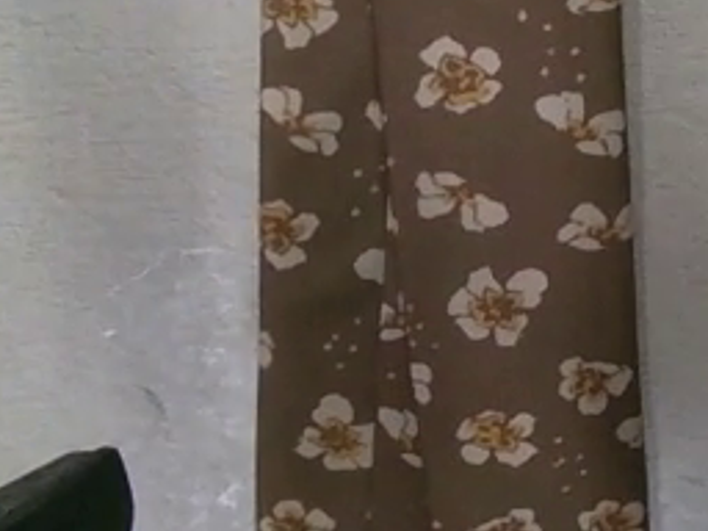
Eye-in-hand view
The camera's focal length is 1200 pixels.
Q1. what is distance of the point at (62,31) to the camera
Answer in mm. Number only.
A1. 177

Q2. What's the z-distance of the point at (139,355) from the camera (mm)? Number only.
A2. 188

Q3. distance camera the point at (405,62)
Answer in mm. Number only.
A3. 163

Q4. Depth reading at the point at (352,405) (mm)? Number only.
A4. 181

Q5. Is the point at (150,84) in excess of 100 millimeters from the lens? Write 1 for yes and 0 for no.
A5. 1

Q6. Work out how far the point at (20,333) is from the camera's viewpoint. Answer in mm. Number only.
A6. 191

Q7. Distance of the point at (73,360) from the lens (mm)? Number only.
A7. 191

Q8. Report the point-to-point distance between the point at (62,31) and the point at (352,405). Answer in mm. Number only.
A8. 68

